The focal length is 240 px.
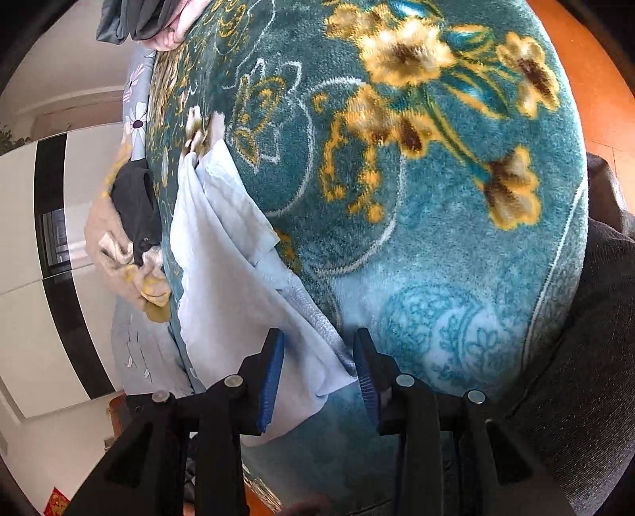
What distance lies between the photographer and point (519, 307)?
0.222ft

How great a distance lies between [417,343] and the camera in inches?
3.92

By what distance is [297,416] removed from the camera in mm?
181

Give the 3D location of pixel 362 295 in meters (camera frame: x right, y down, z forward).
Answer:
(0.022, 0.011, 0.114)

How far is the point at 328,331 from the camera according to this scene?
133mm

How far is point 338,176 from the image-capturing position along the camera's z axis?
106 mm

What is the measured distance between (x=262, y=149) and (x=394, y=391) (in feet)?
0.48

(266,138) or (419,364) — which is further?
(266,138)

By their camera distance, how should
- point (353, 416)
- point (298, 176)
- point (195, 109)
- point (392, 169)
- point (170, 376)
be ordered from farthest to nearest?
point (170, 376) → point (195, 109) → point (353, 416) → point (298, 176) → point (392, 169)

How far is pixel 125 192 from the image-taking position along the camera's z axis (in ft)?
1.36

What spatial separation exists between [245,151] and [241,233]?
0.06m

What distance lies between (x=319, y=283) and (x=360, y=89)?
101 mm

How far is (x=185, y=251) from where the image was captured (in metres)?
0.23

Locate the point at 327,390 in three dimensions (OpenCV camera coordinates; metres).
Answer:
(0.007, 0.076, 0.144)

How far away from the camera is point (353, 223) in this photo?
107 millimetres

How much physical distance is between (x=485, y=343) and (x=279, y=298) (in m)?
0.11

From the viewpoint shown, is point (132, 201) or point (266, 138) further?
point (132, 201)
